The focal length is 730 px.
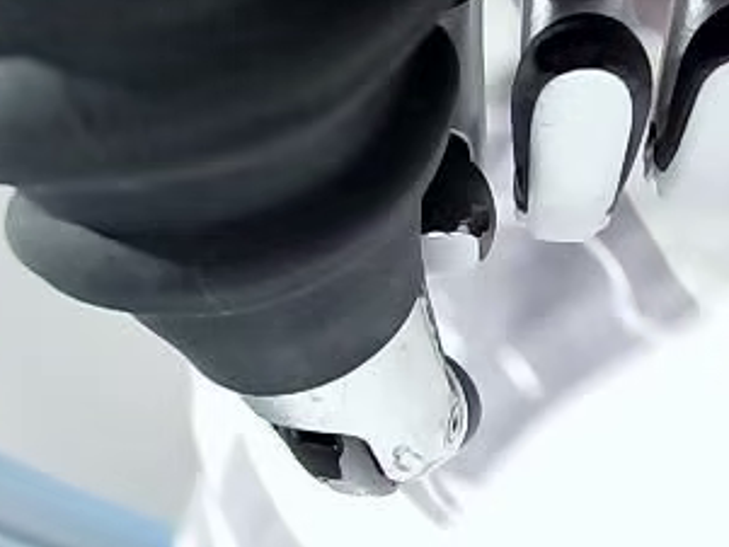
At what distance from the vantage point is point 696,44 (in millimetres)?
103

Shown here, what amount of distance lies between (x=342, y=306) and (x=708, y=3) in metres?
0.066

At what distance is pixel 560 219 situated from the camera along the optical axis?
0.124 meters

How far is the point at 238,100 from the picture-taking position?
0.184 ft

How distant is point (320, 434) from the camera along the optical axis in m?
0.120

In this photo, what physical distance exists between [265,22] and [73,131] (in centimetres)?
1.7

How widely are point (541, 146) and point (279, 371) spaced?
5.2 centimetres

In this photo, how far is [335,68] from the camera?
59 mm

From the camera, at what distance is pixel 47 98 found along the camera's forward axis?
0.058m

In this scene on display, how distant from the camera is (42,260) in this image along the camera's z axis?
88 mm

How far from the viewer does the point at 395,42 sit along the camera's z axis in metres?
0.066

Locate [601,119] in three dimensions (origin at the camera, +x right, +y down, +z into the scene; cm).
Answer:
(3.6, -2.3, 10.7)

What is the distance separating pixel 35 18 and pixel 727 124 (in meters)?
0.089

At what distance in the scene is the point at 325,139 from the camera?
6.4 cm

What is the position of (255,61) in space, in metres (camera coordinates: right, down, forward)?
(-0.008, -0.015, 0.055)

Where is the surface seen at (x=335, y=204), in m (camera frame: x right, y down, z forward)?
(-0.003, -0.006, 0.070)
